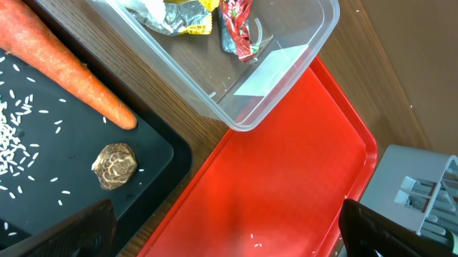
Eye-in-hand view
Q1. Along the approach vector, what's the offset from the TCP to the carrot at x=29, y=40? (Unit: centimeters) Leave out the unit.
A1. 11.9

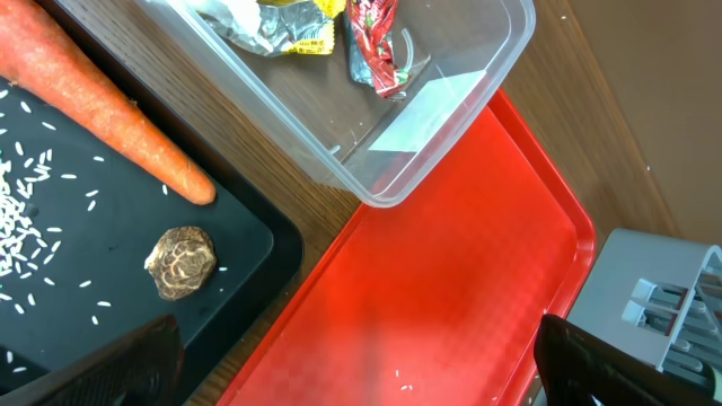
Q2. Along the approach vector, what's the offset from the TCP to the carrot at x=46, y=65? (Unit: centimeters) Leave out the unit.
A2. 11.8

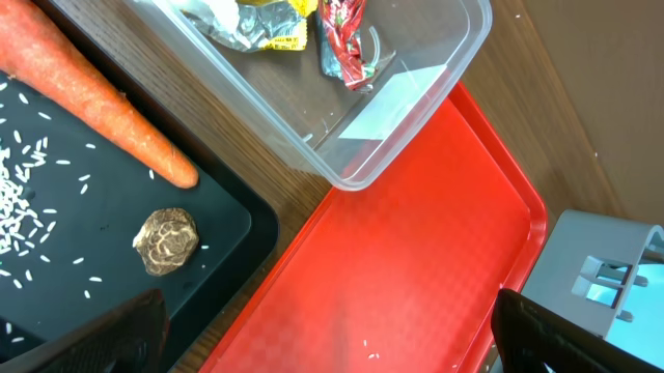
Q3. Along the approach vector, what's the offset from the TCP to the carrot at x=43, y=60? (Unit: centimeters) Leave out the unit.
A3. 11.9

